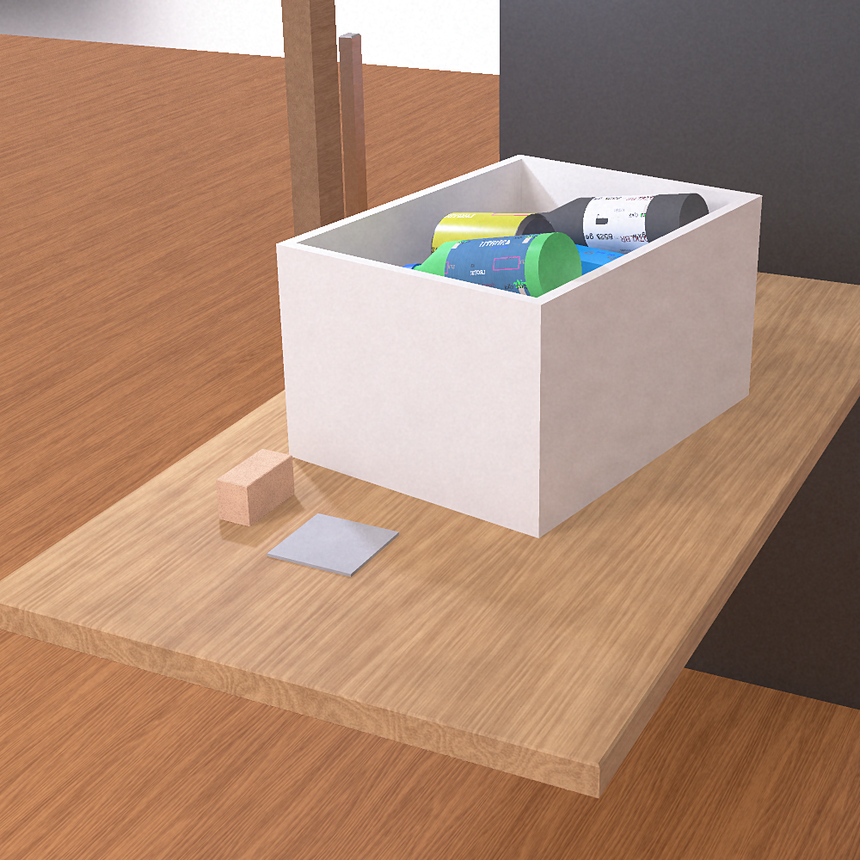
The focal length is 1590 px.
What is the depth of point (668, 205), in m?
1.585
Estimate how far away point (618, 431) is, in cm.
148.5
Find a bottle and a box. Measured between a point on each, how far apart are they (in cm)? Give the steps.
Bottle: pixel (625, 219), depth ≈ 161.3 cm
Box: pixel (254, 487), depth ≈ 143.9 cm
Gap across the image ≈ 44.5 cm
Depth gap = 161.3 - 143.9 = 17.4 cm
Total distance = sqrt(gap across the image^2 + depth gap^2) = sqrt(44.5^2 + 17.4^2) = 47.8 cm
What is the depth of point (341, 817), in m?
2.052
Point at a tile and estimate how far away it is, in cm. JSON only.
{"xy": [334, 544], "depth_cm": 140.3}
